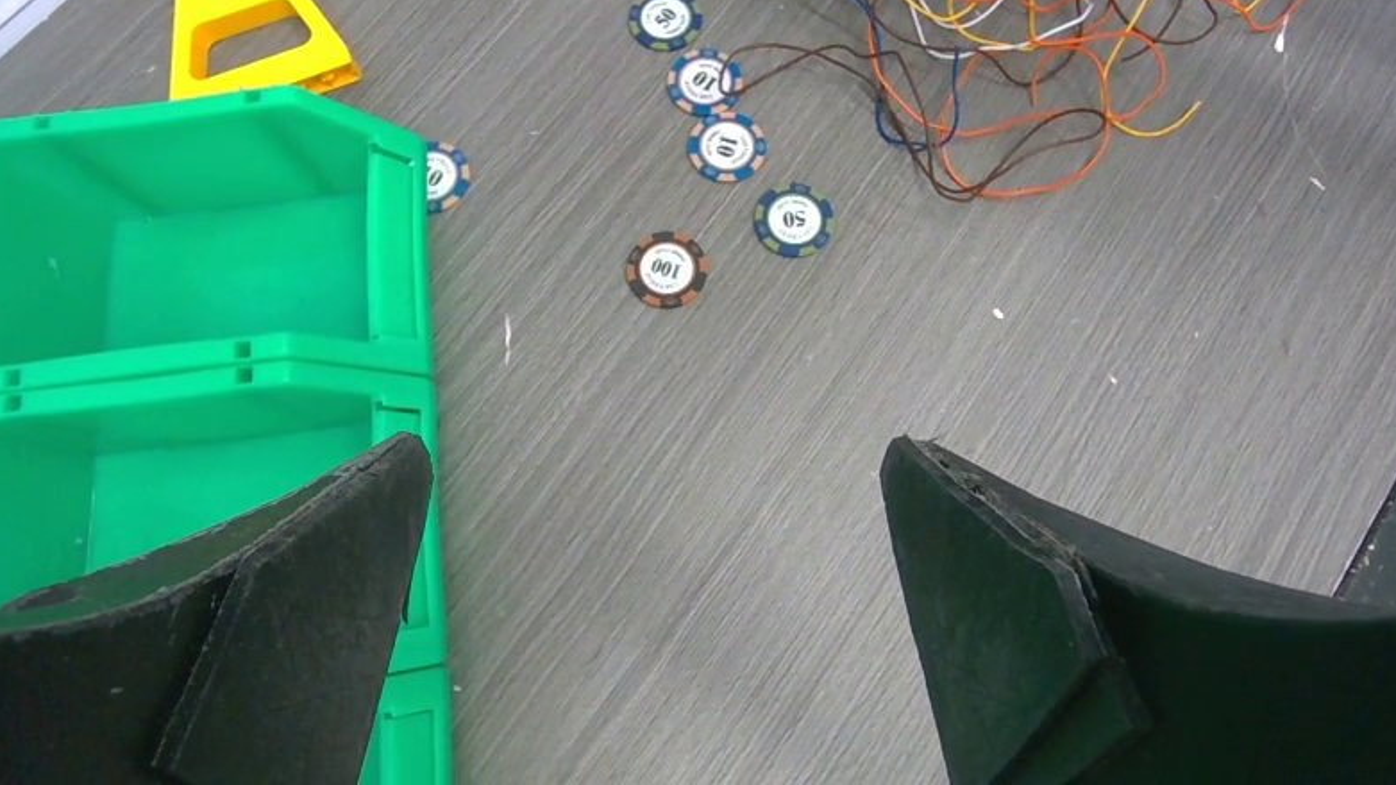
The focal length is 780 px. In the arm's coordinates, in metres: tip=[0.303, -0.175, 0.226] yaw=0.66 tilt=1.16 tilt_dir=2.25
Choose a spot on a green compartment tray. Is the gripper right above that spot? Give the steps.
Green compartment tray: at (163, 238)
Where the gripper would land: (689, 532)
Offset right in the image ≈ -0.267 m
Offset up in the image ≈ 0.145 m
Image right, in the arm's axes = (cos(yaw), sin(yaw)) = (cos(0.66), sin(0.66)) = (0.790, 0.613)
Image up, in the arm's axes = (-sin(yaw), cos(yaw)) = (-0.613, 0.790)
Move = offset right * image right + offset up * image up = -0.267 * (0.790, 0.613) + 0.145 * (-0.613, 0.790) = (-0.300, -0.049) m
Target = tip + move = (0.303, -0.175) + (-0.300, -0.049) = (0.003, -0.224) m
Length of the move = sqrt((-0.300)^2 + (-0.049)^2) = 0.304 m
Lined up (within 0.02 m)? 0.304 >= 0.02, so no
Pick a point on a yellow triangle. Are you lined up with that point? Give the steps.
Yellow triangle: at (217, 11)
Where the gripper would land: (689, 532)
Offset right in the image ≈ -0.252 m
Offset up in the image ≈ 0.271 m
Image right, in the arm's axes = (cos(yaw), sin(yaw)) = (cos(0.66), sin(0.66)) = (0.790, 0.613)
Image up, in the arm's axes = (-sin(yaw), cos(yaw)) = (-0.613, 0.790)
Move = offset right * image right + offset up * image up = -0.252 * (0.790, 0.613) + 0.271 * (-0.613, 0.790) = (-0.365, 0.060) m
Target = tip + move = (0.303, -0.175) + (-0.365, 0.060) = (-0.062, -0.115) m
Length of the move = sqrt((-0.365)^2 + 0.060^2) = 0.370 m
Lined up (within 0.02 m)? 0.370 >= 0.02, so no
